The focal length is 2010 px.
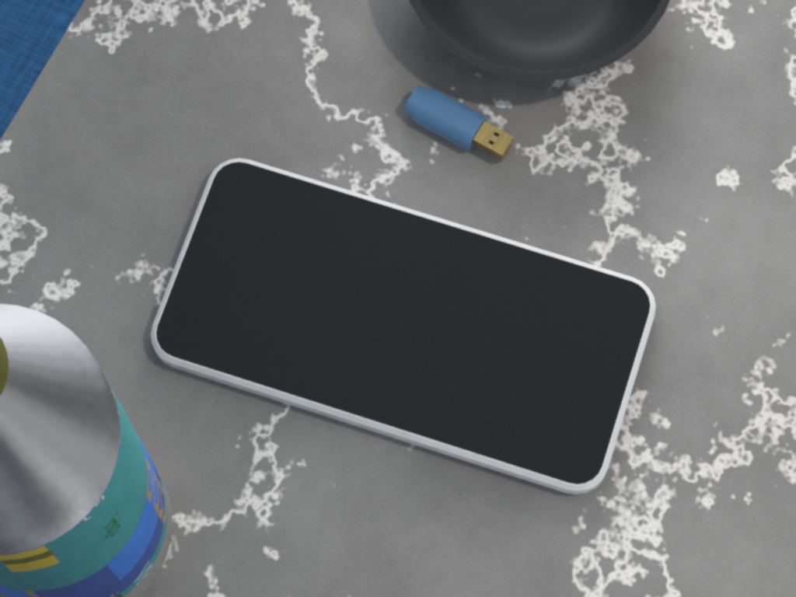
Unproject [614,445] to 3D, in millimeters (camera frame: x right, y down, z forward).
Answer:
(71, 48, 660)

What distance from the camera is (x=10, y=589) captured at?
1.949 ft

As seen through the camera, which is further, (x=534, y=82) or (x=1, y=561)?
(x=534, y=82)

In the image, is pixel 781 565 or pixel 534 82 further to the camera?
pixel 534 82

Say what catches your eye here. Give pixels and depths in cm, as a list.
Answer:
- phone (406, 325): 67.1 cm

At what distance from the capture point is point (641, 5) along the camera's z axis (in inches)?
27.56

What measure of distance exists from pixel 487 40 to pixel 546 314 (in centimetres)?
10.4

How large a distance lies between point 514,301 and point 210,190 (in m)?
0.11

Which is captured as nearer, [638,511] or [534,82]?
[638,511]

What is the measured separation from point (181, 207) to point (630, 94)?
162mm

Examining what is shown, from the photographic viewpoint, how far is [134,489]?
1.890 ft

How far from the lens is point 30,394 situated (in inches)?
19.48

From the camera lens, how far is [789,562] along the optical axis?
65.4cm

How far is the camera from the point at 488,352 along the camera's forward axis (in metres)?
0.67

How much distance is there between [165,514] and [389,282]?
109mm

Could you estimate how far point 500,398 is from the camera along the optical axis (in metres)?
0.66

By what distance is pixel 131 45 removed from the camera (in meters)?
0.71

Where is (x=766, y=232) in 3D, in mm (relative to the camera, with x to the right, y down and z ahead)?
(126, -23, 689)
